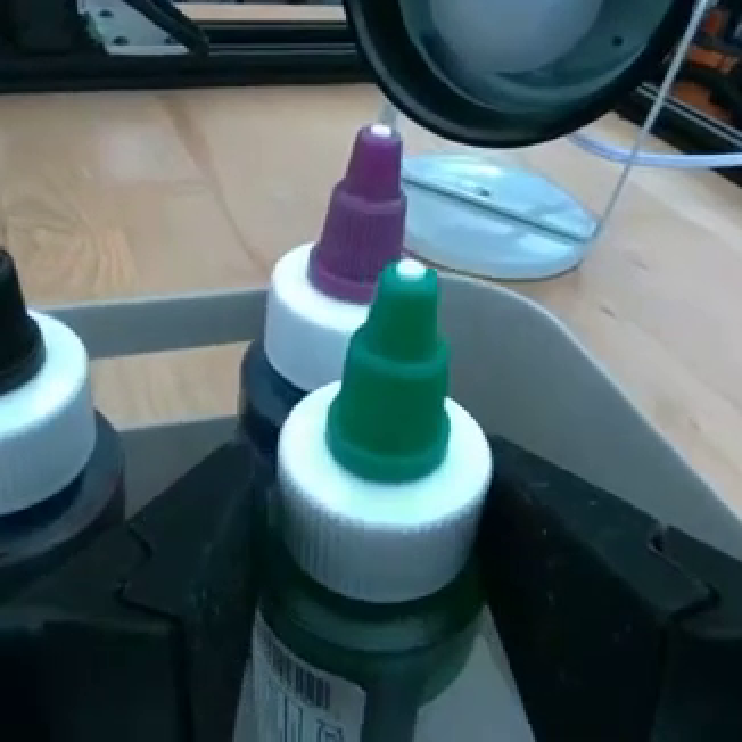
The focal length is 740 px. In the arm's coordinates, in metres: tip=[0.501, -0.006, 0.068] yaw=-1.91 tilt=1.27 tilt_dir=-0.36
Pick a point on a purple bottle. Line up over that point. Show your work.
Purple bottle: pixel (324, 276)
Going straight down, the gripper lands at: (312, 713)
Offset right in the picture ≈ -0.008 m
Offset up in the picture ≈ 0.016 m
Picture right, in the arm's axes = (cos(yaw), sin(yaw)) = (cos(-1.91), sin(-1.91)) = (-0.333, -0.943)
Picture up, in the arm's axes = (-sin(yaw), cos(yaw)) = (0.943, -0.333)
Move = offset right * picture right + offset up * picture up = -0.008 * (-0.333, -0.943) + 0.016 * (0.943, -0.333) = (0.018, 0.002) m
Goal = tip + move = (0.501, -0.006) + (0.018, 0.002) = (0.519, -0.004) m
Distance to move = sqrt(0.018^2 + 0.002^2) = 0.018 m
Lined up already (within 0.02 m)? 0.018 < 0.02, so yes
